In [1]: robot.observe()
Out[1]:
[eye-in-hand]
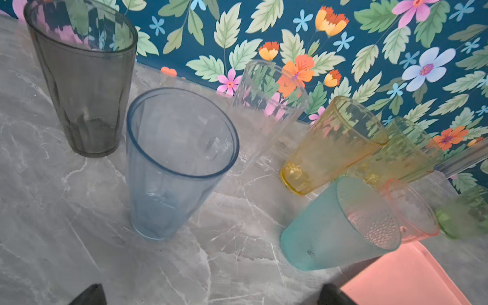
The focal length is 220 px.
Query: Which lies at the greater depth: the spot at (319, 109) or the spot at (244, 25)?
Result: the spot at (319, 109)
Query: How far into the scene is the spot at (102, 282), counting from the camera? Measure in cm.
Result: 18.5 cm
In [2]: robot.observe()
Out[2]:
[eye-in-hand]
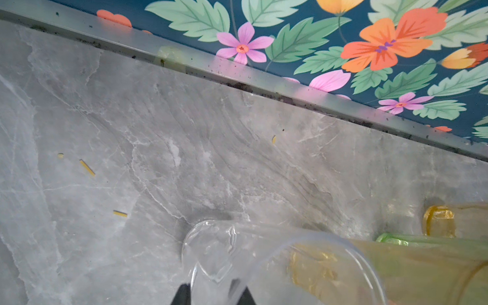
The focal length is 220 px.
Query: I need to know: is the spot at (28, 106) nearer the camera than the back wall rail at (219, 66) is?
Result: yes
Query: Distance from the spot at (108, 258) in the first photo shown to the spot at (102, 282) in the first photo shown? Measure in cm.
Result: 2.1 cm
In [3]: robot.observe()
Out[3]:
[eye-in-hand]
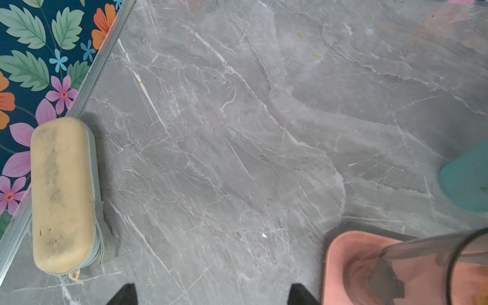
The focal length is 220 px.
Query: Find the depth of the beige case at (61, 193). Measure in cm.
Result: 22.2 cm
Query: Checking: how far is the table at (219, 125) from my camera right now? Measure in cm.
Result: 31.6 cm
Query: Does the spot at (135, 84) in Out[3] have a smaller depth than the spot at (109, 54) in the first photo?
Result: no
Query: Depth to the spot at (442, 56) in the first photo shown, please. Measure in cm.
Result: 51.9 cm
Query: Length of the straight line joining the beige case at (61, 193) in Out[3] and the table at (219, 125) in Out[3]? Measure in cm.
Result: 20.8 cm
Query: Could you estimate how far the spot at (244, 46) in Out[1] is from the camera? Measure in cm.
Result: 45.0 cm
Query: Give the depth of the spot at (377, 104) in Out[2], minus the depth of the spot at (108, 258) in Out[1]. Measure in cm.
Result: 15.4 cm
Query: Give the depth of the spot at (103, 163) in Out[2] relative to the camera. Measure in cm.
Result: 18.0 cm
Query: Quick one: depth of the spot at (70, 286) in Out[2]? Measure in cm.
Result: 15.6 cm
